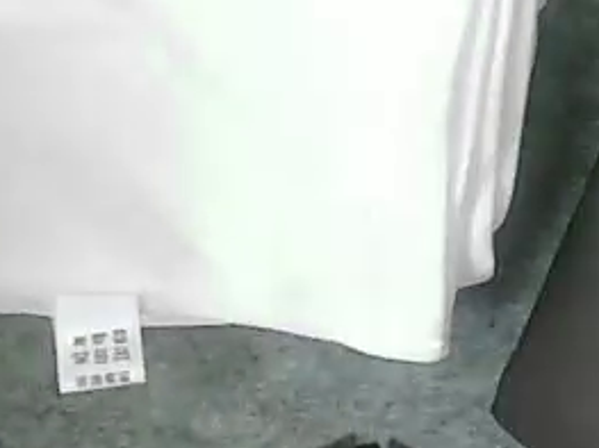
How far off is pixel (119, 385) from whoever took this picture? Reply in plain English.
The image puts pixel (119, 385) at a depth of 0.212 m.

Give me the depth of pixel (297, 128). Reply in plain English.
Seen from the camera, pixel (297, 128) lies at a depth of 0.177 m.

Would you say pixel (593, 353) sits under 0.1 m away from the camera?
nope

Tell me how far into the scene pixel (76, 101) sits, measured from the camera. Reply in plain English.
The depth of pixel (76, 101) is 0.187 m.

How far off is pixel (87, 60) from whoever took this picture? Reply in plain English.
Along the camera's viewing axis, pixel (87, 60) is 0.185 m out.

